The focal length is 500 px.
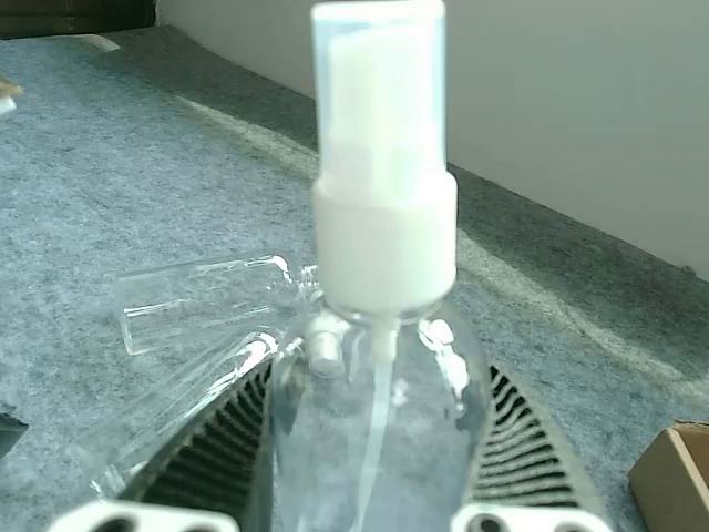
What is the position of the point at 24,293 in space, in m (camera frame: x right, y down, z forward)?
(-0.185, 0.014, 0.271)

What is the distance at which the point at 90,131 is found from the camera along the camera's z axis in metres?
0.422

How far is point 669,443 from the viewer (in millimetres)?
219

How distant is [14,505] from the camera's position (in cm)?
18.8

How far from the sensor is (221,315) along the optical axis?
0.929 ft

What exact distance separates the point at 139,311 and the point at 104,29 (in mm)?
523

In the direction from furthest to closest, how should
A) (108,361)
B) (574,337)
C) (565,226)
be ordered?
(565,226) > (574,337) > (108,361)

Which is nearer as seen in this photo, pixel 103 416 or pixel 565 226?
pixel 103 416

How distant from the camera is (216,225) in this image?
1.147 ft

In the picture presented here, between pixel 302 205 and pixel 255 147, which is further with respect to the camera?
pixel 255 147

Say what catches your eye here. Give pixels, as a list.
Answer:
- spray-topped bottle (382, 245)

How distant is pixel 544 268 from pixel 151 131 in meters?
0.352

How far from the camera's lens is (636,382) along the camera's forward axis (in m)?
0.301

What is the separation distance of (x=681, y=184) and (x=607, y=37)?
127 mm

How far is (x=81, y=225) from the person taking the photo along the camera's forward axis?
1.063 feet

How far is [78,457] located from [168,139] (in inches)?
11.91

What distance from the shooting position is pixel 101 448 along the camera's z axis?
212 mm

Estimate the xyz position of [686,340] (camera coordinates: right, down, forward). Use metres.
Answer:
(0.217, 0.050, 0.341)
